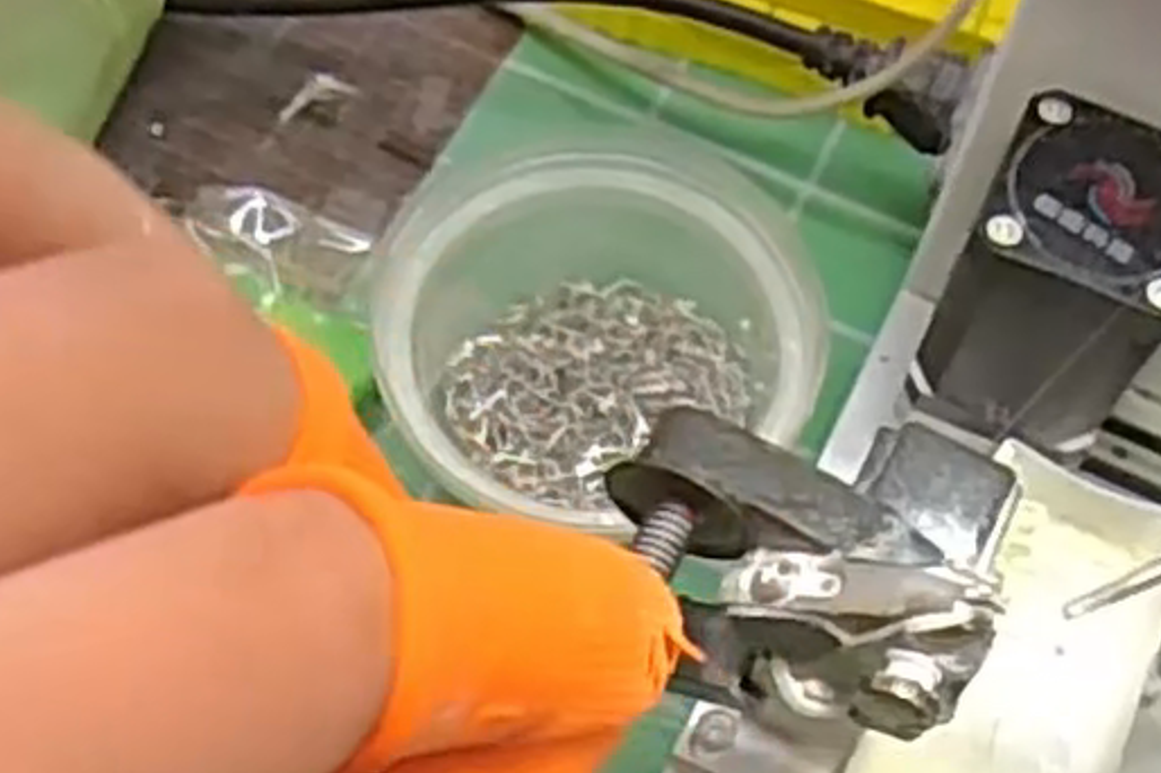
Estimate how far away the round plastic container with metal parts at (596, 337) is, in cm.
35.2
